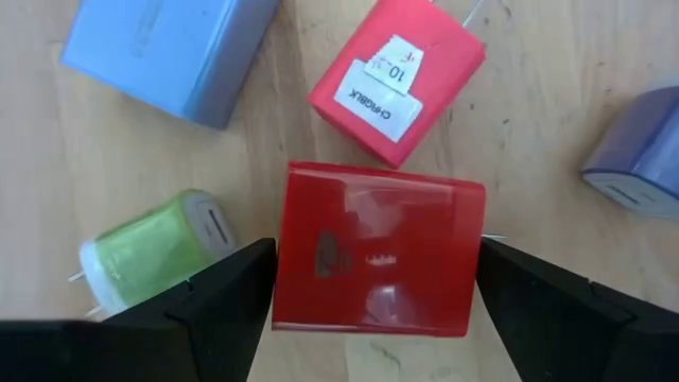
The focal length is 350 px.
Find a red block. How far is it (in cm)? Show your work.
Location: (372, 252)
Edges: (279, 243), (477, 265)
Size in pixels = √((477 - 279)² + (265 - 243)²) = 199 px
Real size ≈ 5.1 cm
Depth = focal length · real size / size in pixels = 350 · 5.1 / 199 = 9.0 cm
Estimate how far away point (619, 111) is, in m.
0.108
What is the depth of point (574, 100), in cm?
10.9
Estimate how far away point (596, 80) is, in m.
0.108
